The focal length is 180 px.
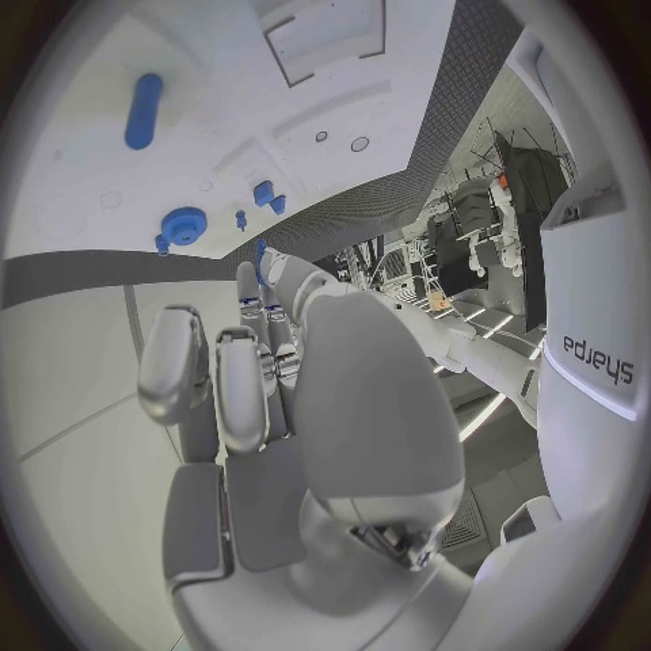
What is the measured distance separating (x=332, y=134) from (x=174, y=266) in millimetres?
322

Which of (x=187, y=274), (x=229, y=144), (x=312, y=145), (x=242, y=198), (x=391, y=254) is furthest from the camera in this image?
(x=391, y=254)

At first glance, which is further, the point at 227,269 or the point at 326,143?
the point at 227,269

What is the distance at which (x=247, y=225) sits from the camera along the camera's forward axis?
0.26 metres

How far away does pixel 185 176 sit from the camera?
125 millimetres

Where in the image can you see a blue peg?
[259,247]

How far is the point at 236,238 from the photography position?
287 mm

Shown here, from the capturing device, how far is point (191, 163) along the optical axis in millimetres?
116

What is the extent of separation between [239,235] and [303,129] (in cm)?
19.5

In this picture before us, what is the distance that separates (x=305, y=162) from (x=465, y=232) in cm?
176.4

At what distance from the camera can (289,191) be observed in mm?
218

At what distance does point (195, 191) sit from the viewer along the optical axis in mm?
150

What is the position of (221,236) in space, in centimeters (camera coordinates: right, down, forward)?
(-15.8, -11.5, 26.2)

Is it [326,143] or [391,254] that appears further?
[391,254]

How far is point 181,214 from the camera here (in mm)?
161

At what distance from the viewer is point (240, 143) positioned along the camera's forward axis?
0.400 feet

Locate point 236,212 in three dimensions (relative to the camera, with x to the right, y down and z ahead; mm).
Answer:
(-112, -123, 217)

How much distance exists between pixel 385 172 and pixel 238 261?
34.6cm
